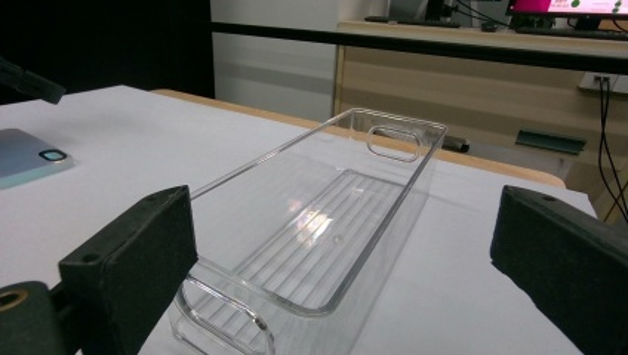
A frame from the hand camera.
**Now determine: the spot at pixel (135, 67) or the bin seen at (319, 222), which is farther from the camera?**
The spot at pixel (135, 67)

**So how far away from us is the spot at pixel (311, 48) in this picture?**
5.0 feet

**how far away is the spot at pixel (593, 167) from the bin seen at (319, 222)**
4.5 feet

**the spot at pixel (185, 181) or the spot at pixel (101, 129) nearer to camera**
The spot at pixel (185, 181)

**Which is closer to the camera if you compare the spot at pixel (137, 68) and the spot at pixel (215, 70)?**
The spot at pixel (137, 68)

**What is the distance between the camera and the spot at pixel (593, 167)?**
3.9 feet

